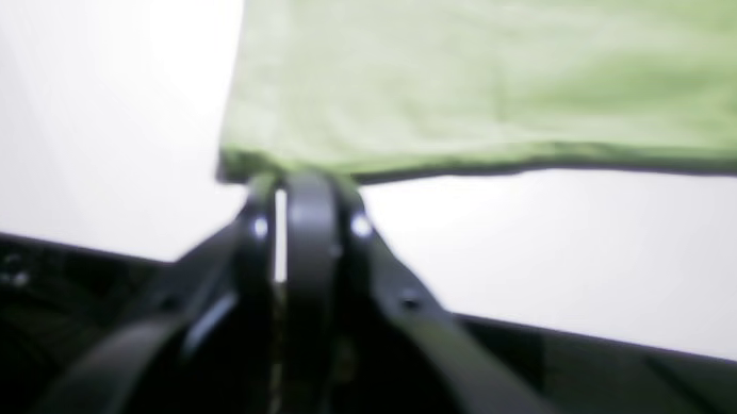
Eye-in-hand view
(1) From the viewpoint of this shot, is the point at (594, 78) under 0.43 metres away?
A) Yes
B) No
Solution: A
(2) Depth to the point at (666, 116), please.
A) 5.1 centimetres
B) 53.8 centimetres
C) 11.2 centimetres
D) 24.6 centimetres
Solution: D
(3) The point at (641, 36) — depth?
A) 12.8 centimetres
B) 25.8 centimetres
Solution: B
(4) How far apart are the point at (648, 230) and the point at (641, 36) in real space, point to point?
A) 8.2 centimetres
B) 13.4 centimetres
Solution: A
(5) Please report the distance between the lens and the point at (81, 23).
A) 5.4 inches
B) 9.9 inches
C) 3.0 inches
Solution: B
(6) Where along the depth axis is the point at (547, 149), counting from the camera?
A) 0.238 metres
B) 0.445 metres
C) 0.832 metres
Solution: A
